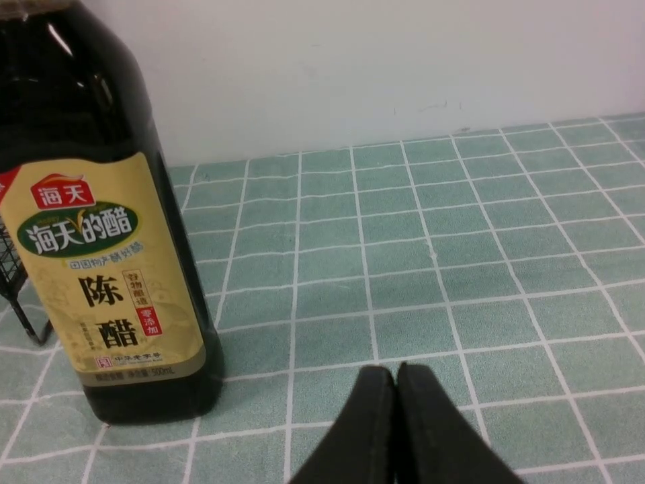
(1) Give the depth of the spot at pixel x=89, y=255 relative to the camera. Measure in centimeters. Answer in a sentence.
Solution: The camera is separated from the spot at pixel x=89, y=255 by 24.1 centimeters.
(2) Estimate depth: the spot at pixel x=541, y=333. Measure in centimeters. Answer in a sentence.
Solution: In this image, the depth of the spot at pixel x=541, y=333 is roughly 32.0 centimeters.
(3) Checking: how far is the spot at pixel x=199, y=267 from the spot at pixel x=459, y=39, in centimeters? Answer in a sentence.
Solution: Between the spot at pixel x=199, y=267 and the spot at pixel x=459, y=39, the distance is 28.2 centimeters.
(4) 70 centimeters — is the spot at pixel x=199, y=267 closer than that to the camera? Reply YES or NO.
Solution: YES
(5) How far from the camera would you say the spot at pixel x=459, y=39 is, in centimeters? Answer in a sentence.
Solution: In this image, the depth of the spot at pixel x=459, y=39 is roughly 50.1 centimeters.
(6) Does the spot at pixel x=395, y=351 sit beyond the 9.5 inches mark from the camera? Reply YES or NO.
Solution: YES
